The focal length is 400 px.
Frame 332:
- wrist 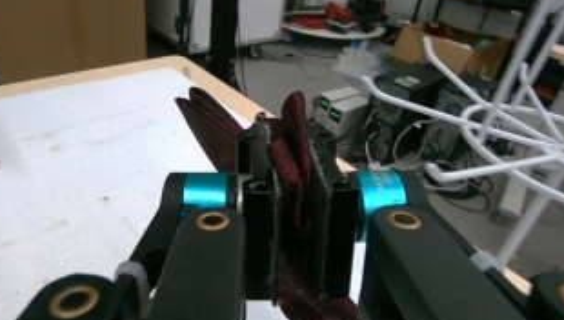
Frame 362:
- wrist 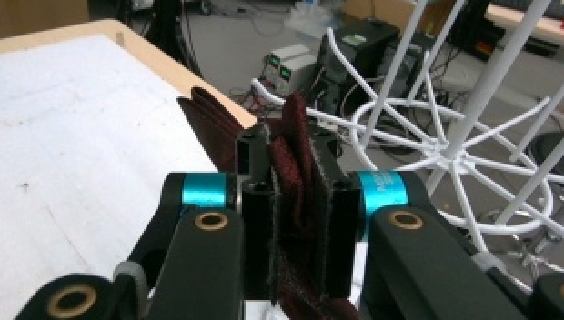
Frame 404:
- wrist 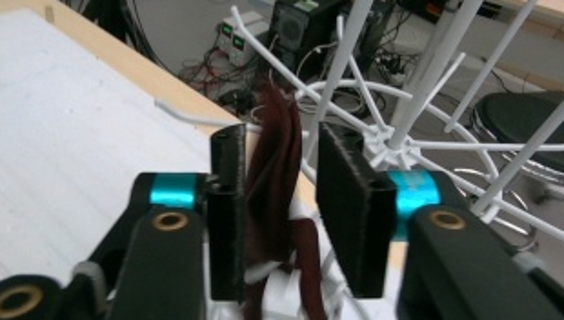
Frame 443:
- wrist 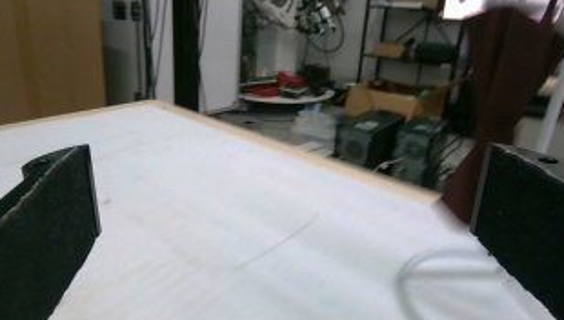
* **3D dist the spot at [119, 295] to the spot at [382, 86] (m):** 2.86
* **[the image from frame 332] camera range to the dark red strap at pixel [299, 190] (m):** 0.09
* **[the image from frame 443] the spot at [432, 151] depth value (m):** 1.80
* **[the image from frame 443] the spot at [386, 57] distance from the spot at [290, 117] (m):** 0.89
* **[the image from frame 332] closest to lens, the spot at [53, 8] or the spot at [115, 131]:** spot at [115, 131]
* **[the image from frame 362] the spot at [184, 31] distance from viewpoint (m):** 1.53
